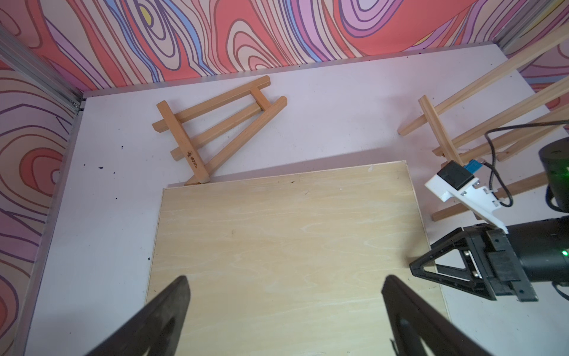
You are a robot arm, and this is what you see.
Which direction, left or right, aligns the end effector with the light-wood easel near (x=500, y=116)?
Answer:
That's right.
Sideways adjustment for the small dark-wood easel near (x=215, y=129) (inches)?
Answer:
Just about 6.0 in left.
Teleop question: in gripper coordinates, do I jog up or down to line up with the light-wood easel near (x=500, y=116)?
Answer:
Shift up.
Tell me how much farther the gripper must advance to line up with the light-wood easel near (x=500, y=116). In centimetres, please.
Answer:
Approximately 24.2 cm.
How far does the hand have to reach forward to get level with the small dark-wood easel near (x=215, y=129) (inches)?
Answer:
14.6 in from the fingertips.
